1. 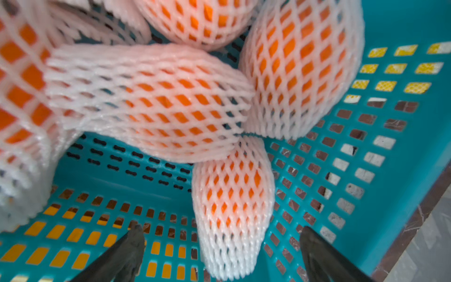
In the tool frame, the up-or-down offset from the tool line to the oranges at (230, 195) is 0.8 cm up.
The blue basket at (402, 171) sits 10.9 cm from the gripper's fingertips.
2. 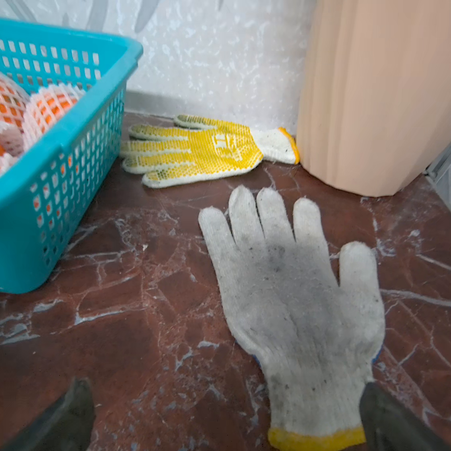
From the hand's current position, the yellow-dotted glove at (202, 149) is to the left.
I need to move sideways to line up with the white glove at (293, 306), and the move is 5.2 cm to the right.
